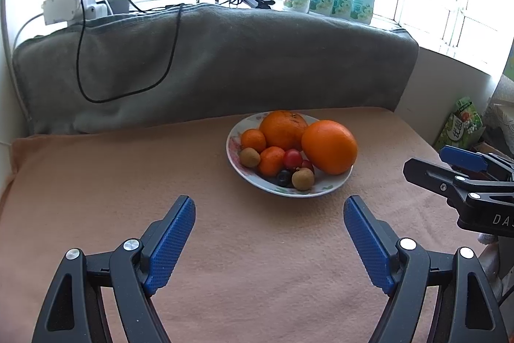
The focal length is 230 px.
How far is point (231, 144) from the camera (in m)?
0.310
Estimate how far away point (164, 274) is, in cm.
7.1
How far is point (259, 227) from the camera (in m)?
0.241
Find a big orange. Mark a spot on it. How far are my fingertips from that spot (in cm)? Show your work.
Where the fingertips would meet: pixel (269, 196), depth ≈ 13.1 cm
Big orange: pixel (329, 146), depth ≈ 26.8 cm
Ahead = object depth − fingertip depth = 26.8 − 13.1 = 13.7 cm
Right of the fingertips ≈ 7.3 cm
Down from the fingertips ≈ -2.4 cm
Distance = √(ahead² + right² + down²) = √(13.7² + 7.3² + (-2.4)²) = 15.7 cm
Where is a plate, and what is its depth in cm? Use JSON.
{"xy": [325, 182], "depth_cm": 28.0}
